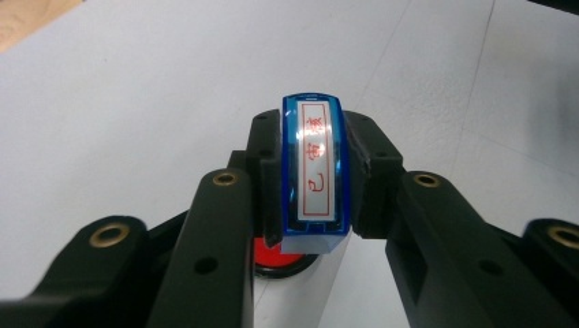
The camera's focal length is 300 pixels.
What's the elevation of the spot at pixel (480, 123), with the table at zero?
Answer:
Measured up from the table, the spot at pixel (480, 123) is at 0.0 inches.
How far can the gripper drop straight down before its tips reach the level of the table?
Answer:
To bring its tips level with the table, the hand must descend 4.2 inches.
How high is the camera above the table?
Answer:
The lens's height over the table is 7.8 inches.
